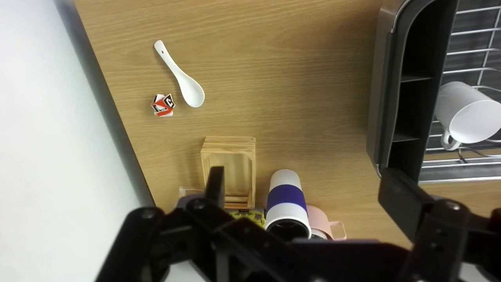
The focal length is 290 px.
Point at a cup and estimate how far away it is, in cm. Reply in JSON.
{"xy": [469, 113], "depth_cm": 42.5}
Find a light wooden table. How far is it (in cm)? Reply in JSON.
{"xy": [293, 78], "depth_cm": 55.5}
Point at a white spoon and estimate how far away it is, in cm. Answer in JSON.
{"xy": [182, 78], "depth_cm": 55.0}
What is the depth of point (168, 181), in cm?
71.9
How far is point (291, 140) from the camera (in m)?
0.631
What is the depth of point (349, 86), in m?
0.555
